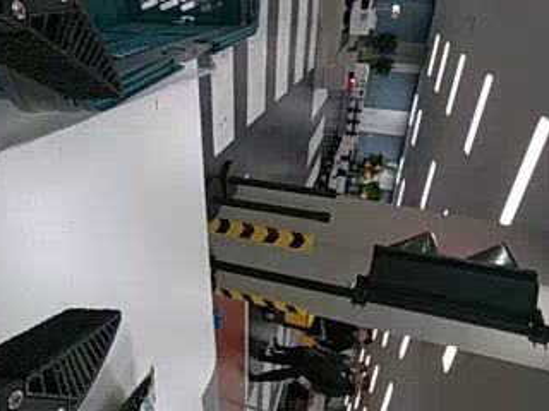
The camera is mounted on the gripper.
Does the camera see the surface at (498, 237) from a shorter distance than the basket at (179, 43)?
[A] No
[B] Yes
[A] No
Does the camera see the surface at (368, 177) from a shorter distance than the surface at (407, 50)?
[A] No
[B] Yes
[B] Yes
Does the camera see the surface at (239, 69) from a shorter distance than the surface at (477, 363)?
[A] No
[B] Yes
[B] Yes
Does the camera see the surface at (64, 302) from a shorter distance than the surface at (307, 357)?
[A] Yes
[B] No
[A] Yes
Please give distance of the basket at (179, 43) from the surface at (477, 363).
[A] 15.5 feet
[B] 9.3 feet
[A] 15.5 feet
